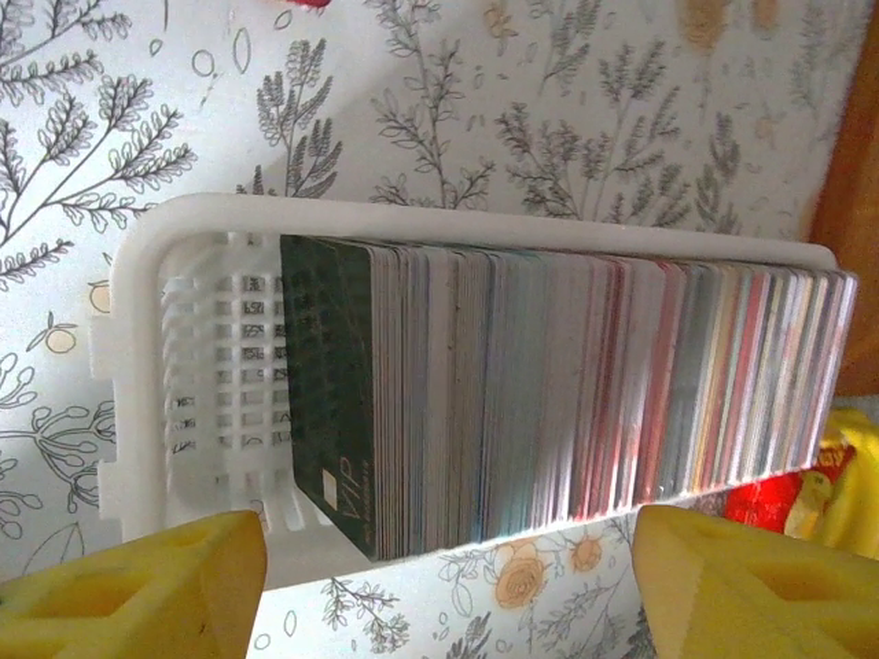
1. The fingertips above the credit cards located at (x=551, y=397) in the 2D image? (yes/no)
No.
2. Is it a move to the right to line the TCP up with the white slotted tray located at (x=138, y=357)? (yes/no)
No.
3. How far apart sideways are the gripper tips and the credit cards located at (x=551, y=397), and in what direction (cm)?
Right 3.0 cm.
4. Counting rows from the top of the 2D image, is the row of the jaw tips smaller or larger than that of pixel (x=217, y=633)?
Smaller.
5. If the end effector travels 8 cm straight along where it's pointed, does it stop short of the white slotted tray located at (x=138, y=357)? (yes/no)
No.
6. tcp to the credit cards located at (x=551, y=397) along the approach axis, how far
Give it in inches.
Approx. 2.4 in.
